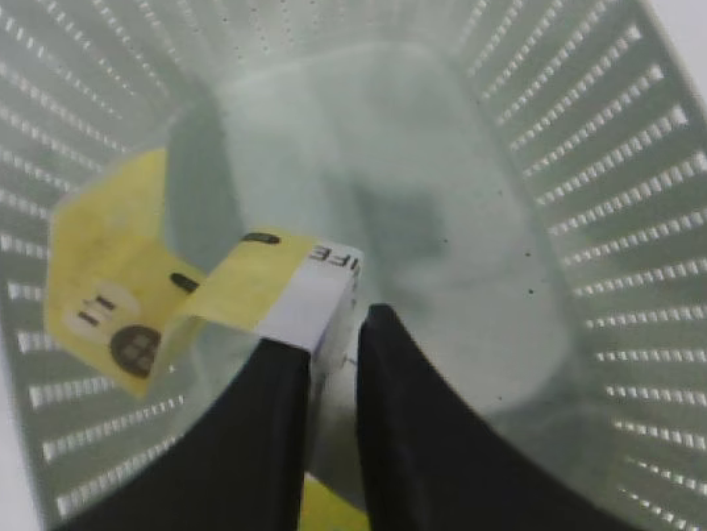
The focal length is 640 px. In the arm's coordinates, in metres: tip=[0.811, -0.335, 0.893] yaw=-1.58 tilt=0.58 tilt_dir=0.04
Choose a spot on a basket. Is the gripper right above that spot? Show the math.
Basket: pixel (436, 86)
Where the gripper would land: (329, 326)
Gap right in the image ~ 0.038 m
Gap up in the image ~ 0.081 m
Image right, in the arm's axes = (cos(yaw), sin(yaw)) = (cos(-1.58), sin(-1.58)) = (-0.009, -1.000)
Image up, in the arm's axes = (-sin(yaw), cos(yaw)) = (1.000, -0.009)
Move = gap right * image right + gap up * image up = 0.038 * (-0.009, -1.000) + 0.081 * (1.000, -0.009) = (0.081, -0.039) m
Goal = tip + move = (0.811, -0.335) + (0.081, -0.039) = (0.892, -0.374) m
Length of the move = sqrt(0.081**2 + (-0.039)**2) = 0.090 m
Lined up (within 0.02 m)? 0.090 >= 0.02, so no
